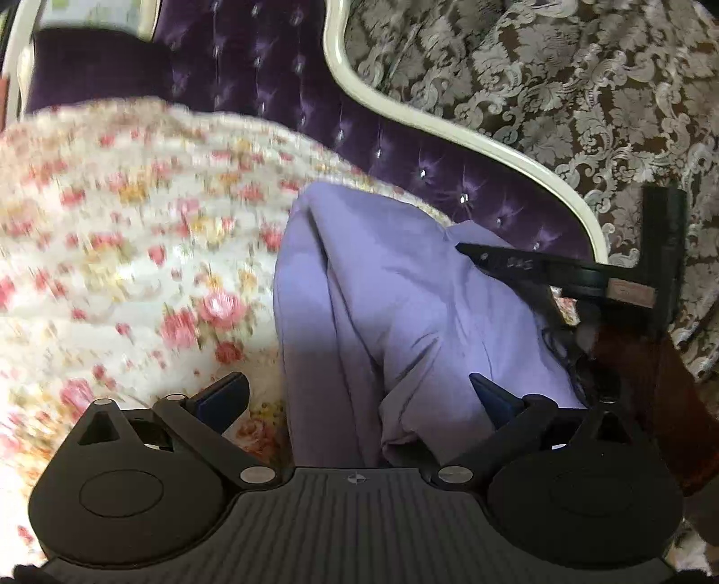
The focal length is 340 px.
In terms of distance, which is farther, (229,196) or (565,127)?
(565,127)

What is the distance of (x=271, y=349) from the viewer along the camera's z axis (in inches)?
6.99

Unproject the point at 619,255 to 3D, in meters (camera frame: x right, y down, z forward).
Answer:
(0.581, -0.096, 0.556)

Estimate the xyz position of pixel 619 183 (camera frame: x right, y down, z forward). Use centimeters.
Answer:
(55.2, -24.1, 50.1)

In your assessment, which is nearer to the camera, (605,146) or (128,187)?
(128,187)

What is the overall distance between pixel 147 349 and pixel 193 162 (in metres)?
0.21

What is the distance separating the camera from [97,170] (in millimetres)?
222

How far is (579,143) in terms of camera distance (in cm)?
49.9

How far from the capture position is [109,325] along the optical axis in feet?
0.48

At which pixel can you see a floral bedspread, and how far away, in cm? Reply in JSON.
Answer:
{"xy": [134, 251], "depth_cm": 18.8}

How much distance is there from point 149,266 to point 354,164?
530mm

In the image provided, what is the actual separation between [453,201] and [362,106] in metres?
0.27

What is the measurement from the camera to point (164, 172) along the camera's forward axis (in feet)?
0.83

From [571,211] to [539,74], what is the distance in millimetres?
284

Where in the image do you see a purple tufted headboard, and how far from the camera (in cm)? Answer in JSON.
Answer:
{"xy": [279, 90], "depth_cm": 59.1}

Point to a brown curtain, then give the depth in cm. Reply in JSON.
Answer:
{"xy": [561, 90], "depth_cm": 47.0}

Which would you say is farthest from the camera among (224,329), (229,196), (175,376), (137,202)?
(229,196)

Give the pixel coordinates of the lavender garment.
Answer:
(382,314)

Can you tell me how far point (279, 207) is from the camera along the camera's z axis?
10.92 inches

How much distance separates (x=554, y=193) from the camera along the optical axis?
55.8 cm

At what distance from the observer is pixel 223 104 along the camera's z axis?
59.4 centimetres
